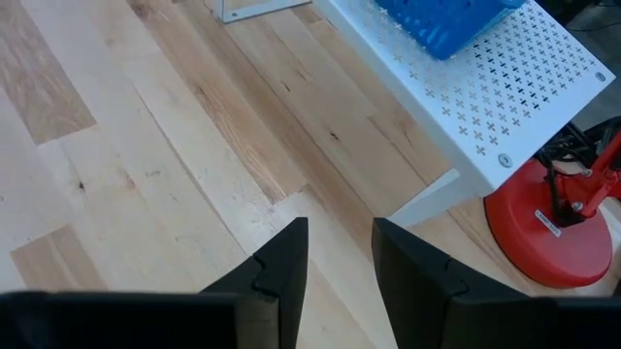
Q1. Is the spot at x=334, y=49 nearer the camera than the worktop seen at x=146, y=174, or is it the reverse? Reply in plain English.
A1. When the spot at x=334, y=49 and the worktop seen at x=146, y=174 are compared by distance to the camera, the closer is the worktop seen at x=146, y=174.

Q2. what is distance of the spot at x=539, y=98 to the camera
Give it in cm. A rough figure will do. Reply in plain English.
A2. The range from the camera to the spot at x=539, y=98 is 24 cm.

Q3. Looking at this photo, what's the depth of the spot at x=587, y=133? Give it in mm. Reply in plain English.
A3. The spot at x=587, y=133 is at a depth of 480 mm.

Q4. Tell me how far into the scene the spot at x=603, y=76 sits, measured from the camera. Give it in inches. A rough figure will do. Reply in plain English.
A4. From the lens, the spot at x=603, y=76 is about 11 in away.

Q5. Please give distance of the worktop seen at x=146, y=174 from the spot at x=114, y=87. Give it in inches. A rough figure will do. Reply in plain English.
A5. The distance from the worktop seen at x=146, y=174 to the spot at x=114, y=87 is 4 in.

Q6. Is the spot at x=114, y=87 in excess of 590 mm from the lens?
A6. No.

